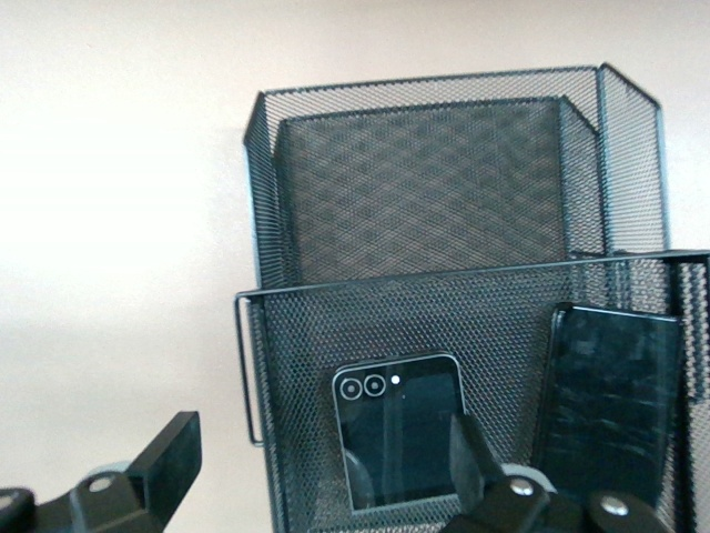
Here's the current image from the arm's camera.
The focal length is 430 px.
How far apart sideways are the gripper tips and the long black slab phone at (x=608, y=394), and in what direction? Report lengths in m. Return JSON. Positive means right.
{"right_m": 0.153}
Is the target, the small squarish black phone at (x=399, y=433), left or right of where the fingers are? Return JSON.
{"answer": "right"}
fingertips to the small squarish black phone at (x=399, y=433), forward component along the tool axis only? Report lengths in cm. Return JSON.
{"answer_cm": 7.6}
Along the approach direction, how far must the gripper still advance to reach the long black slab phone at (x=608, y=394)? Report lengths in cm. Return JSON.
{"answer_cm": 7.3}
